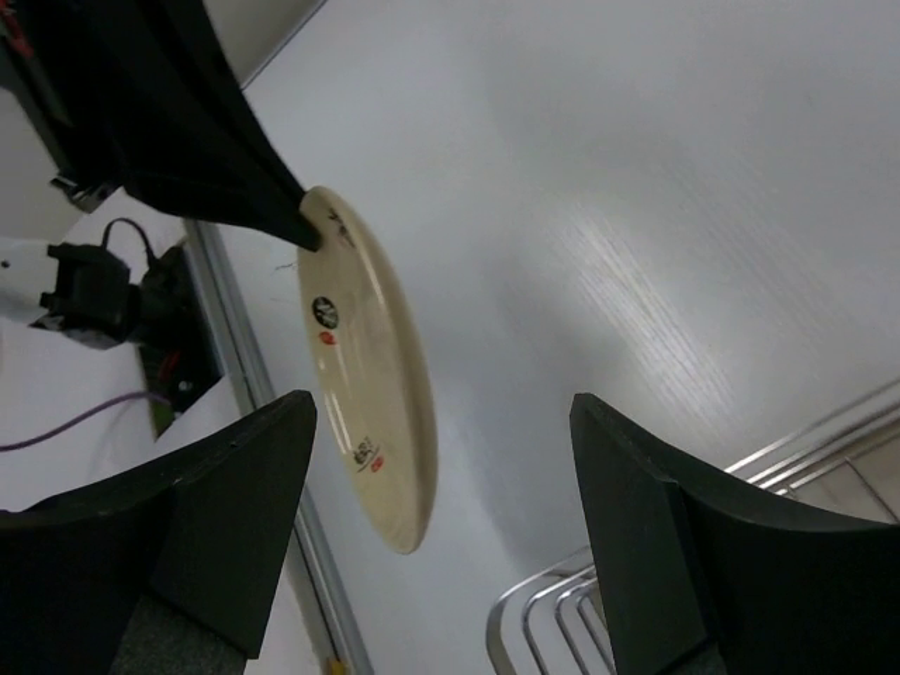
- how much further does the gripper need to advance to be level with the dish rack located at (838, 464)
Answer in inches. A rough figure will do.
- ~2 inches
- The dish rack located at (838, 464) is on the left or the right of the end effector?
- Right
